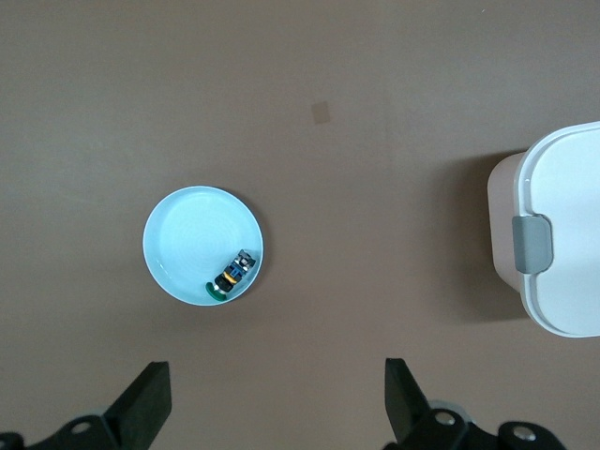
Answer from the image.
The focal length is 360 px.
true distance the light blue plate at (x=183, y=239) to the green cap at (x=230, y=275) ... 9.9 cm.
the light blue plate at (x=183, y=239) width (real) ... 18.7 cm.
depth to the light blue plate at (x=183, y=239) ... 56.5 cm.
